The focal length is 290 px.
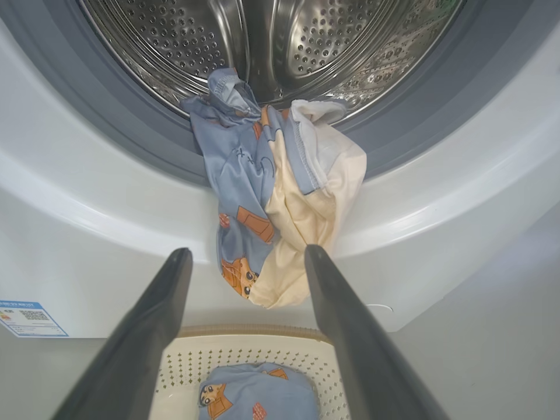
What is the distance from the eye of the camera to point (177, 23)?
1.412 ft

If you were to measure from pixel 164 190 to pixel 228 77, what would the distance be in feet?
0.409

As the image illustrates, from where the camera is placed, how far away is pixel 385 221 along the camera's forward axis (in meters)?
0.284

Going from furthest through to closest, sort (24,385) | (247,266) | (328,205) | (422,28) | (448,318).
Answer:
(448,318) > (422,28) > (24,385) > (247,266) > (328,205)

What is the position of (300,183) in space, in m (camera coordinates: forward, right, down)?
(0.210, 0.015, -0.019)

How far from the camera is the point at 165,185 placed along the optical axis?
8.63 inches

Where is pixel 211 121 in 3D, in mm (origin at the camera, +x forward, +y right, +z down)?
(266, -65, -85)

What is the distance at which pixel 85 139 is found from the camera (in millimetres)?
178

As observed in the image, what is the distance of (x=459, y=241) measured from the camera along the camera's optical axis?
0.306 meters

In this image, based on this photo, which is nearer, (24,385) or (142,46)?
(24,385)

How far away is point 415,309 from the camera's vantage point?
16.98 inches

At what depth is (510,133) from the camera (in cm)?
23.2

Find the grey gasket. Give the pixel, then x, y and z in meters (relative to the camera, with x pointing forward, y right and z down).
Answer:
(116, 117), at (0.173, -0.105, -0.060)

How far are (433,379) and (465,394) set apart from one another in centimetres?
5.4

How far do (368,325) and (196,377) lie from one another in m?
0.370

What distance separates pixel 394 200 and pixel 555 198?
0.153 m

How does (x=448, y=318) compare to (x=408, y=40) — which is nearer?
(x=408, y=40)

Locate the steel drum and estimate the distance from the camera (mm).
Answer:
(269, 41), 474 mm

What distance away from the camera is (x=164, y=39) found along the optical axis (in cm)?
44.4
